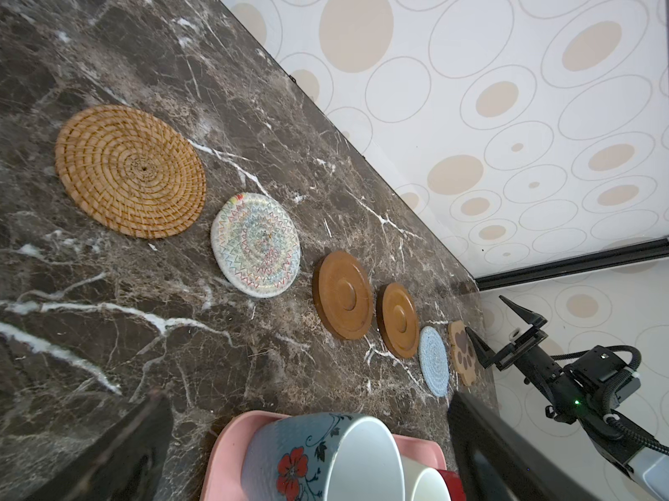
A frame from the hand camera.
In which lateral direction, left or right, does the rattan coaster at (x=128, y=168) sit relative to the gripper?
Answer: left
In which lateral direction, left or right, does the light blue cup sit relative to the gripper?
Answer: right
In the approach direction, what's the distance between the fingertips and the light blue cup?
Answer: 34 mm
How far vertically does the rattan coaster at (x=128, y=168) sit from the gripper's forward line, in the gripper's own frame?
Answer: 43 mm up
